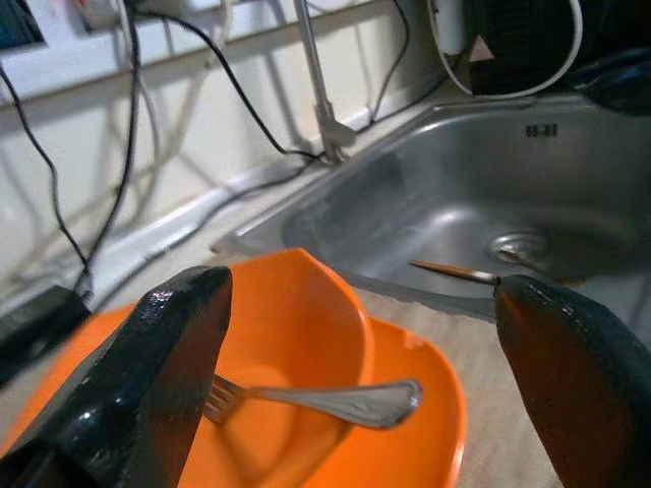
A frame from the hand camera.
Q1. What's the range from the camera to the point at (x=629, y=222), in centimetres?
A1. 58.4 cm

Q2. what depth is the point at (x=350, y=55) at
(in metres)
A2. 0.703 m

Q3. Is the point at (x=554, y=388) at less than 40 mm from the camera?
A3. no

